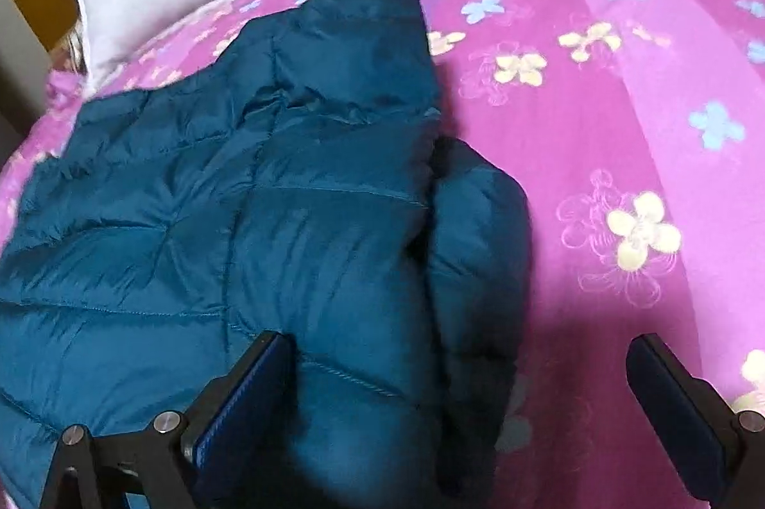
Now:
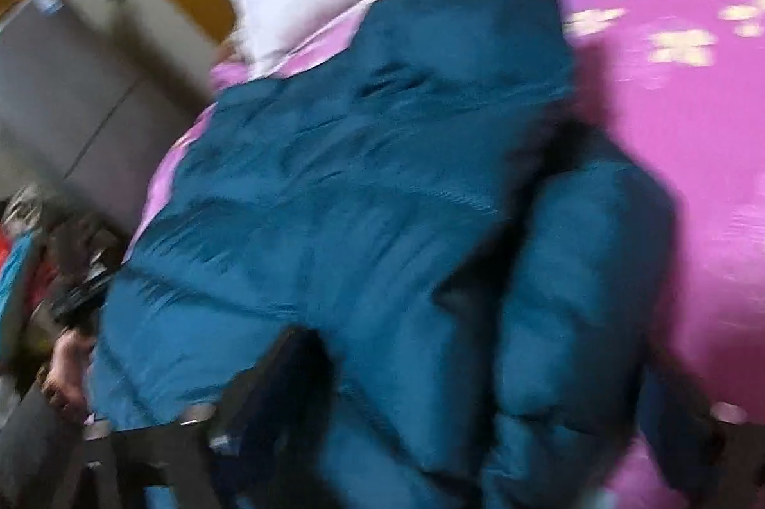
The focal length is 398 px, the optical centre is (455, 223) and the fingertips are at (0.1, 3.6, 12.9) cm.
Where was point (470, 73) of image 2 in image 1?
[351, 94]
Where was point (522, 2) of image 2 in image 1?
[397, 32]
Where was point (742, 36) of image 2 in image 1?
[574, 60]
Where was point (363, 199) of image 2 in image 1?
[286, 203]
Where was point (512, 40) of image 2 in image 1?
[389, 66]
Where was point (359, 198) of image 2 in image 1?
[281, 202]
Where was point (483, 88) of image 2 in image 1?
[362, 108]
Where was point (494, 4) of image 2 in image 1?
[373, 32]
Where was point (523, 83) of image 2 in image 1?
[397, 105]
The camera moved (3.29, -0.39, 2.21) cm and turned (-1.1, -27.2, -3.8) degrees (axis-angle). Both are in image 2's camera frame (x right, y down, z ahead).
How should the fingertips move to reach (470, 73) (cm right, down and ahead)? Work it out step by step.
Match in image 1: (351, 94)
Lens distortion: too large to triangulate
Depth by eye ≈ 14.7 cm
Right of the camera ≈ 0.6 cm
Down from the camera ≈ -5.8 cm
From the fingertips = (right, down, depth) - fingertips = (0.6, -5.8, 14.7) - (0.1, 3.6, 12.9) = (0.5, -9.4, 1.8) cm
Between the fingers? no
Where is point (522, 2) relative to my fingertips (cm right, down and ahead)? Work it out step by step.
Match in image 1: (397, 32)
Lens distortion: too large to triangulate
Depth by eye ≈ 14.8 cm
Right of the camera ≈ 2.8 cm
Down from the camera ≈ -9.4 cm
From the fingertips = (right, down, depth) - fingertips = (2.8, -9.4, 14.8) - (0.1, 3.6, 12.9) = (2.7, -13.0, 1.9) cm
Between the fingers? no
